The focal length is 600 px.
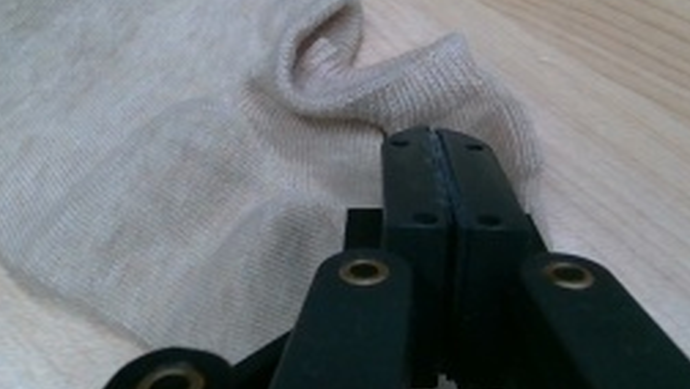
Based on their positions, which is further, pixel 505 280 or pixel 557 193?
pixel 557 193

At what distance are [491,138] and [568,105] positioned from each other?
0.032 metres

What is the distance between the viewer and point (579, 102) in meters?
0.123

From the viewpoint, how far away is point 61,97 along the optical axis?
106mm

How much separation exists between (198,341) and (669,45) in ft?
0.383

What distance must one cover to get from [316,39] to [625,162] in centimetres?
6.7

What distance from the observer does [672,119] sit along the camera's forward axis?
0.397ft

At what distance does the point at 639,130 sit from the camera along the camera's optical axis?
0.394 feet

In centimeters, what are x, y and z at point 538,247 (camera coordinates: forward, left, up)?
(7.5, -2.5, -0.7)

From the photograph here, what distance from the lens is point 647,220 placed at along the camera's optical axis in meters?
0.112

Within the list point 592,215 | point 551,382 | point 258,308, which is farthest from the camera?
point 592,215

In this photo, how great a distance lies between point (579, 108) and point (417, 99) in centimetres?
4.2

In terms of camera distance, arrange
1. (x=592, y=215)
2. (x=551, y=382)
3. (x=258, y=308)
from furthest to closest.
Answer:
1. (x=592, y=215)
2. (x=258, y=308)
3. (x=551, y=382)

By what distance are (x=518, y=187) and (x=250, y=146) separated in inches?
1.91

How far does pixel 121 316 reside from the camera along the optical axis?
0.096 metres

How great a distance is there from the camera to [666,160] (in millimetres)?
117

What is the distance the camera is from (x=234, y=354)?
8.9 centimetres

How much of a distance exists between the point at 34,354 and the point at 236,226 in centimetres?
4.2

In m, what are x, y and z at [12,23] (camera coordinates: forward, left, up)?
(0.115, 0.063, 0.033)

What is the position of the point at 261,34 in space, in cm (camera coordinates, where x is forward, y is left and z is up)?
(11.4, 1.6, 3.1)

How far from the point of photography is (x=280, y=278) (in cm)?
9.3

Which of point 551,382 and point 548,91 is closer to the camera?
point 551,382
